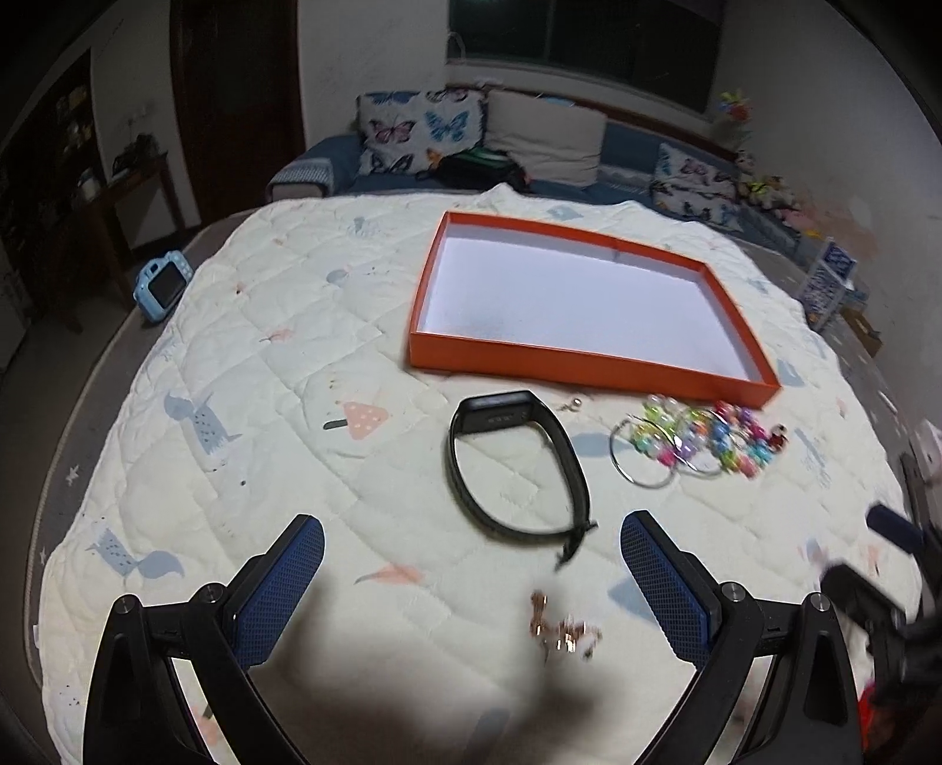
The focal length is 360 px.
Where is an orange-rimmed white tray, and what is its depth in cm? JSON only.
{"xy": [511, 298], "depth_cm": 28.8}
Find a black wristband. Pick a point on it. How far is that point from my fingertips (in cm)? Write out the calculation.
Where the fingertips would meet: pixel (471, 503), depth ≈ 13.1 cm
Black wristband: pixel (501, 410), depth ≈ 20.3 cm
Forward = object depth − fingertip depth = 20.3 − 13.1 = 7.2 cm
Right of the fingertips ≈ 1.7 cm
Down from the fingertips ≈ -3.4 cm
Straight-line distance = √(forward² + right² + down²) = √(7.2² + 1.7² + (-3.4)²) = 8.1 cm
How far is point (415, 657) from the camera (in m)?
0.135
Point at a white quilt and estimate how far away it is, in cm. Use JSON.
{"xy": [407, 654], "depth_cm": 13.5}
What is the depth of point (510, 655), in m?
0.138
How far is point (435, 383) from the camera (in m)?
0.231
